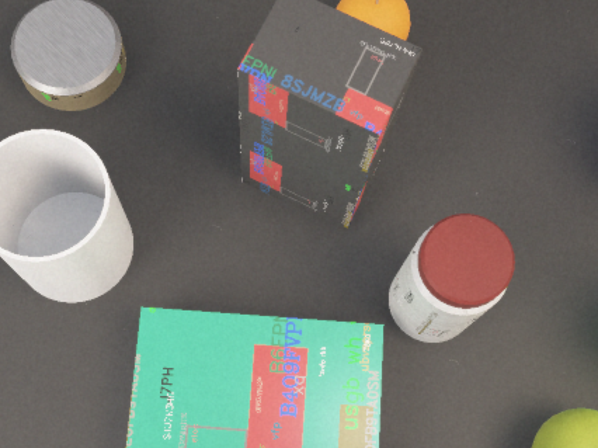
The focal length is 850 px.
### Which one is more distant from the lens: the surface at (455,285) or the mug seen at (48,214)?
mug seen at (48,214)

### Find the depth of the surface at (382,292). (in cm) Digits only.
65.6

### How far away does the surface at (27,48) sit from the point where this was shot in cm? Digits only.
66.7

### How far do you reckon the surface at (27,48) is from the mug seen at (48,214) in cm? Digits only.
12.8

### Checking: how far is the surface at (455,285) from the surface at (142,382) in cm? Digits only.
22.8

